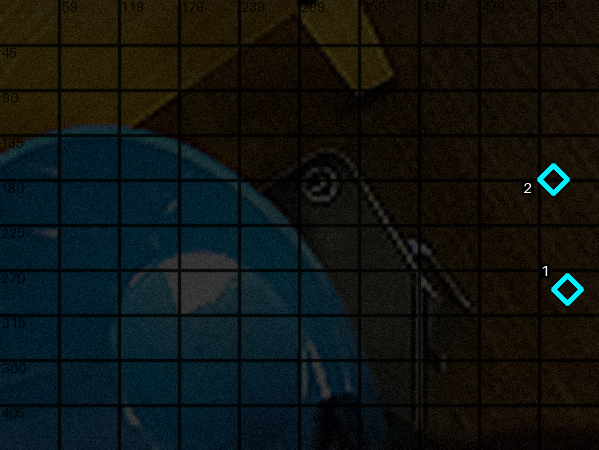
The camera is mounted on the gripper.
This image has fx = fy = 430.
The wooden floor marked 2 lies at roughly 77.5 cm from the camera.
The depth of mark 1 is 77.4 cm.
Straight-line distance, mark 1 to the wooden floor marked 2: 19.4 cm.
